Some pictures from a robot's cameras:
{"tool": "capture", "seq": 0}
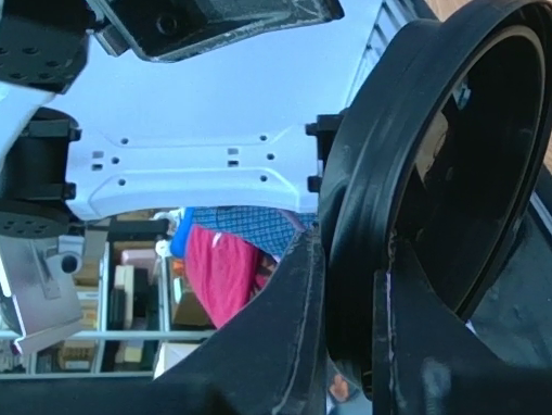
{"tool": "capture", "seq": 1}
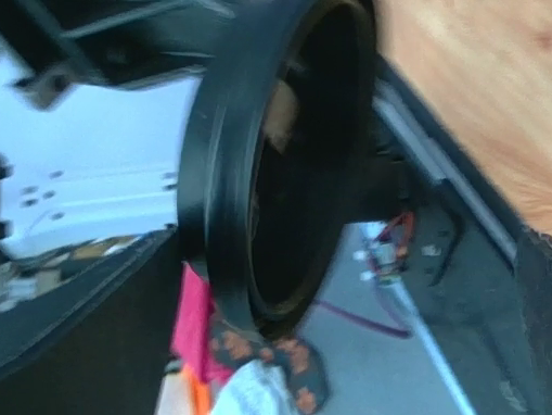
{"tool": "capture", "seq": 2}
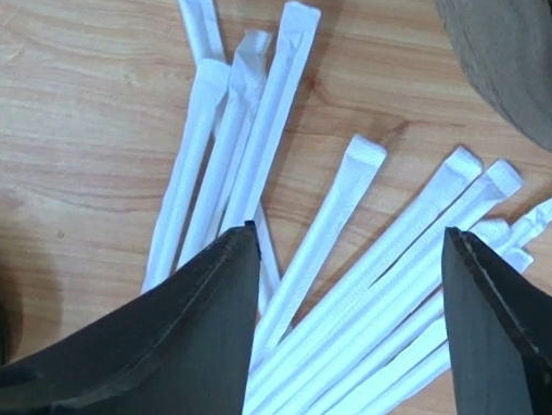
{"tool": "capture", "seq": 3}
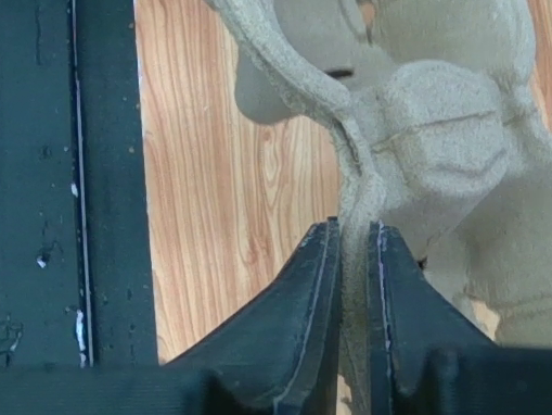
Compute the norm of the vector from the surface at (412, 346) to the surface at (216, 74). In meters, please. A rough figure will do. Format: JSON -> {"value_m": 0.37}
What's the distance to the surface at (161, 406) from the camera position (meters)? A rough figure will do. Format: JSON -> {"value_m": 0.03}
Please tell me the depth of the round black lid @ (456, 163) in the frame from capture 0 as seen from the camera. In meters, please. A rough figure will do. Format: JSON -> {"value_m": 0.18}
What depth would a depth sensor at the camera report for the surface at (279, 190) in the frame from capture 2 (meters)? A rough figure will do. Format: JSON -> {"value_m": 0.30}
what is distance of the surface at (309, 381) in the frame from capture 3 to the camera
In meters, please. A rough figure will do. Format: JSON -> {"value_m": 0.07}
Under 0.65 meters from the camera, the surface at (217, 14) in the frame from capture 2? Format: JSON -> {"value": true}
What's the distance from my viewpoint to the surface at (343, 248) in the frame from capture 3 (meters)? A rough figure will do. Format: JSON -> {"value_m": 0.13}
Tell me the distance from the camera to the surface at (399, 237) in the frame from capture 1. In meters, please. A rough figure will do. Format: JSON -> {"value_m": 0.64}
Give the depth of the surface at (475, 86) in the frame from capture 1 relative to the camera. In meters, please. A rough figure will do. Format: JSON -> {"value_m": 0.54}
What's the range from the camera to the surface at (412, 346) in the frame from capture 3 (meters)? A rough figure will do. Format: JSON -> {"value_m": 0.08}
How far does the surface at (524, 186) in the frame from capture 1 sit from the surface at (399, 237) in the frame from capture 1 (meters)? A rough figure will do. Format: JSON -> {"value_m": 0.17}
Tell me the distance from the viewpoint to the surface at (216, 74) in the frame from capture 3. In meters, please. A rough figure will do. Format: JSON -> {"value_m": 0.44}
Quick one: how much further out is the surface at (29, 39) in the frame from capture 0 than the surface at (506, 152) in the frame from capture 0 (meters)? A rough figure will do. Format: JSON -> {"value_m": 0.16}
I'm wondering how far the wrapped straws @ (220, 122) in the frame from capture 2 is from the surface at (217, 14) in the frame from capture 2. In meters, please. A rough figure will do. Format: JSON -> {"value_m": 0.04}
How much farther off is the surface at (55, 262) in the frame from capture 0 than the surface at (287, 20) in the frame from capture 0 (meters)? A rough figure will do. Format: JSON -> {"value_m": 0.90}
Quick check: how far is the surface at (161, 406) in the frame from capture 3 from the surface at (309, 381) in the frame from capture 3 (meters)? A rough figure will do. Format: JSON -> {"value_m": 0.04}
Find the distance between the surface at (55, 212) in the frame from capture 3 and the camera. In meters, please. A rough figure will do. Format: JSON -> {"value_m": 0.42}
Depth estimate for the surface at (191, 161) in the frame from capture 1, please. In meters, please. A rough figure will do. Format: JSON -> {"value_m": 0.13}
